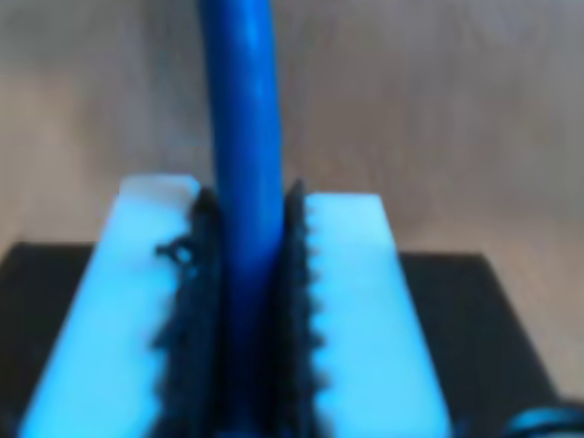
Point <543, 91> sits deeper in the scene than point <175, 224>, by 4.3 centimetres.
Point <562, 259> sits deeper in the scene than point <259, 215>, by 5.2 centimetres.
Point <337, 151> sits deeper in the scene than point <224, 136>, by 4.9 centimetres.
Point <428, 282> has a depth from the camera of 8.9 centimetres.
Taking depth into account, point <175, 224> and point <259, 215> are 0.9 centimetres apart.
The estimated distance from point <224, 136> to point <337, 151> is 5.2 centimetres.
